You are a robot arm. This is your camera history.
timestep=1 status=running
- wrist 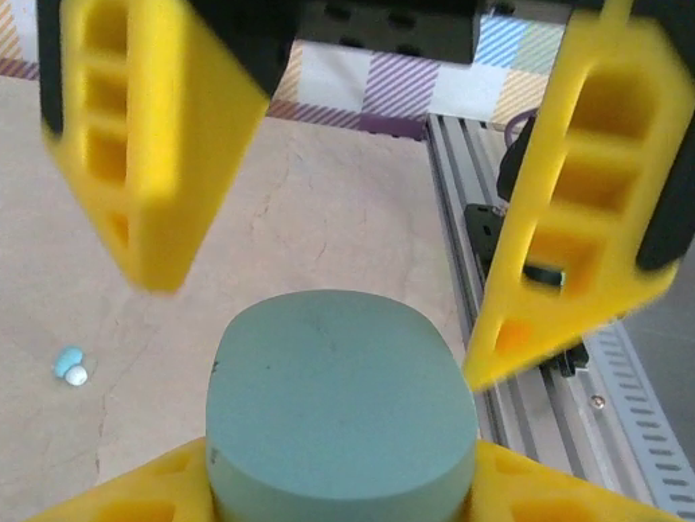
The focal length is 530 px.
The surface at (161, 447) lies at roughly 308 millimetres from the camera.
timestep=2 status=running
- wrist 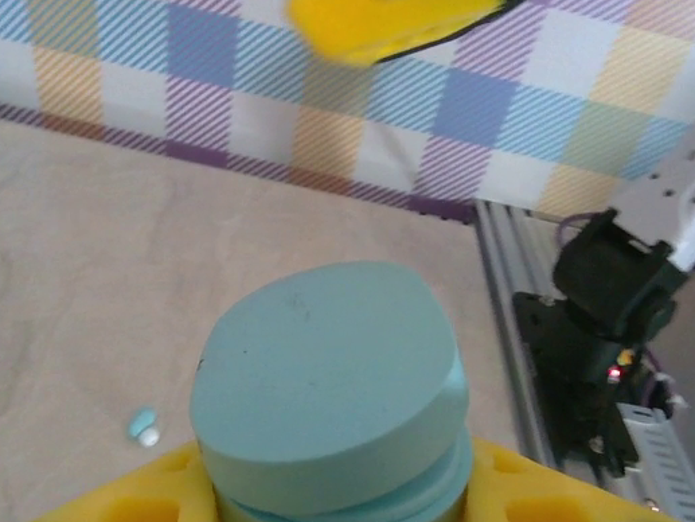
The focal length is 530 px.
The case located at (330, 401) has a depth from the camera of 63 millimetres.
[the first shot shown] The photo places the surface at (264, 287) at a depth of 422 millimetres.
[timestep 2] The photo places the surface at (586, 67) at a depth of 644 millimetres.
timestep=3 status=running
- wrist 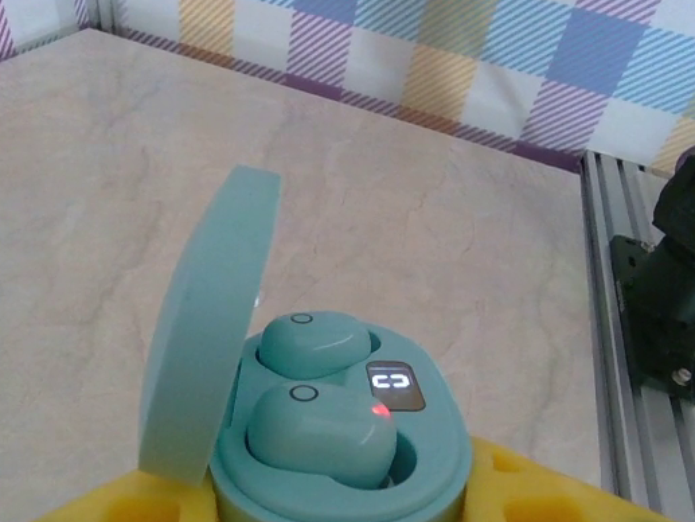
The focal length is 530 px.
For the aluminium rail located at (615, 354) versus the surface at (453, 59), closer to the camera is the aluminium rail located at (615, 354).
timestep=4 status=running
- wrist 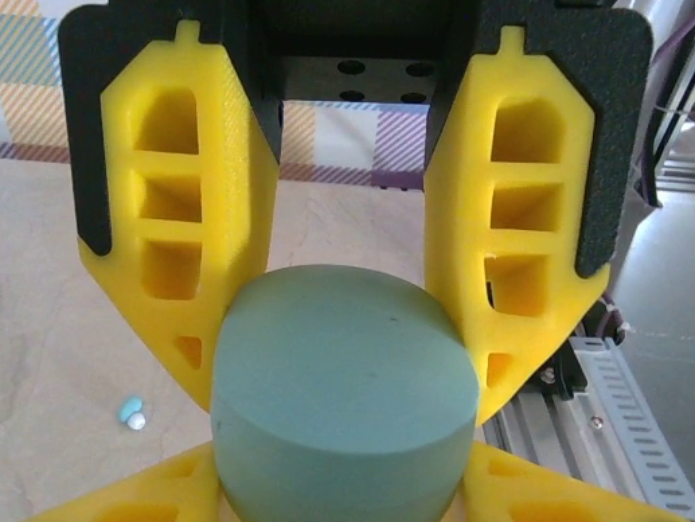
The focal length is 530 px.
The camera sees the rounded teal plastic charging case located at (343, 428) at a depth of 65 millimetres.
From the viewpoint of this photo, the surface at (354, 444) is 63 millimetres away.
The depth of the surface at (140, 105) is 81 millimetres.
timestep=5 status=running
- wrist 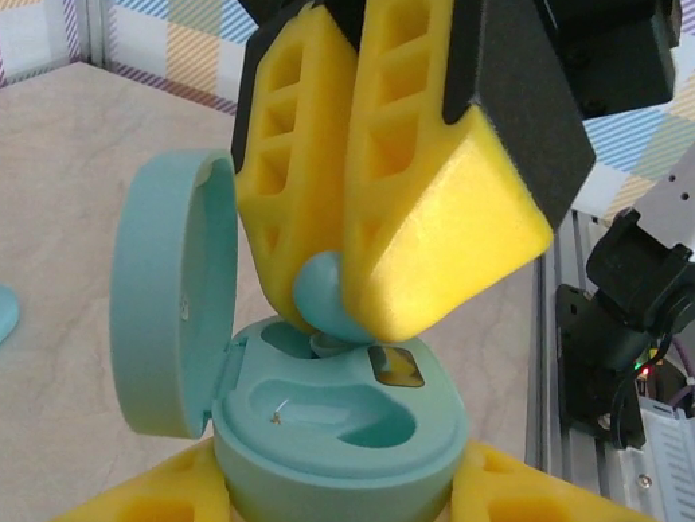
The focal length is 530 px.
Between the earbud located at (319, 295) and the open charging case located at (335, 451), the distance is 30 millimetres.
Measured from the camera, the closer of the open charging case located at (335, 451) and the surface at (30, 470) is the open charging case located at (335, 451).
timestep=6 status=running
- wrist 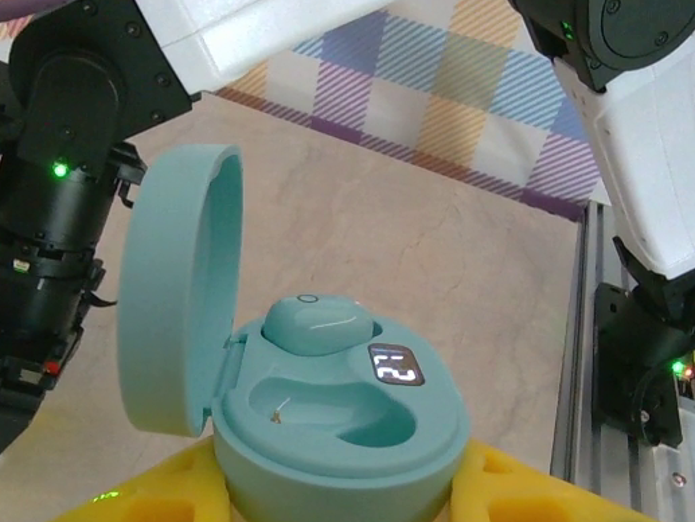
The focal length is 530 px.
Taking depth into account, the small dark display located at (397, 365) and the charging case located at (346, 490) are 31 millimetres apart.
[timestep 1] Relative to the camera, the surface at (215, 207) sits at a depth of 130 millimetres.
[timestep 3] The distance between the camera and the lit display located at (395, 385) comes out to 88 millimetres.
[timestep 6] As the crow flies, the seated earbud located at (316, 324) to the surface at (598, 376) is 451 millimetres.
